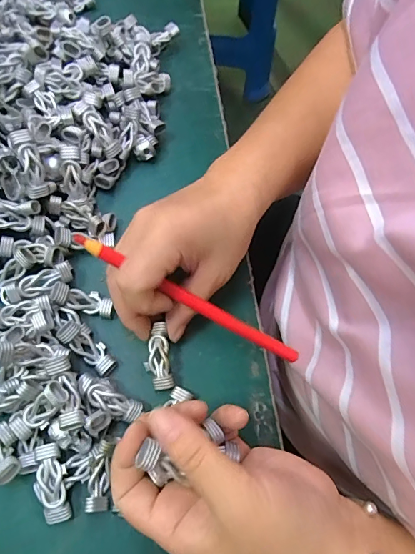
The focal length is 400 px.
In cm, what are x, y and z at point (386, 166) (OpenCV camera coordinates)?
(9.3, -5.7, 22.4)

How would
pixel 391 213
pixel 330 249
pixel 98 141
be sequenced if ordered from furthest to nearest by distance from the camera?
pixel 98 141 → pixel 330 249 → pixel 391 213

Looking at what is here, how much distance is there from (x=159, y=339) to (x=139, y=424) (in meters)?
0.081

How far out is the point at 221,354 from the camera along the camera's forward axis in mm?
292

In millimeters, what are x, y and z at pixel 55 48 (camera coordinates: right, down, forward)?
(-129, -191, 347)

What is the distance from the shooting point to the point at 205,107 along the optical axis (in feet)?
1.273

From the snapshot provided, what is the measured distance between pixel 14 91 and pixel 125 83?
94 millimetres

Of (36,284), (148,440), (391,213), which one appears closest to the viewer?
(148,440)

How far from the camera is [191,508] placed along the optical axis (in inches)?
7.33

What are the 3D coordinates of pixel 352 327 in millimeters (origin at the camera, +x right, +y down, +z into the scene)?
(85, 30, 243)

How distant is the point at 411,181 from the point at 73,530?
10.84 inches

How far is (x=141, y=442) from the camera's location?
20.0 centimetres

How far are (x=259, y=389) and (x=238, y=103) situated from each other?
121.8 centimetres

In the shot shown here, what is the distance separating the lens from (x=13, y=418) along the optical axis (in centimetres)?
24.3

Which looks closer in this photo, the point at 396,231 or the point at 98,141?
the point at 396,231

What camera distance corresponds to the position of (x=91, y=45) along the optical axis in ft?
1.158

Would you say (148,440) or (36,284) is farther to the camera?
(36,284)

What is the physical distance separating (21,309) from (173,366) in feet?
0.372

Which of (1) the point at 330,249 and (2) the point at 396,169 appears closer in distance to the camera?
(2) the point at 396,169

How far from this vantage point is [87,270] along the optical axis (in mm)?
307

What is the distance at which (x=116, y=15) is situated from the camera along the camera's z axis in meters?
0.424

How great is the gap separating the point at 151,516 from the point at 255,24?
52.39 inches

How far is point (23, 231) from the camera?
0.963 ft
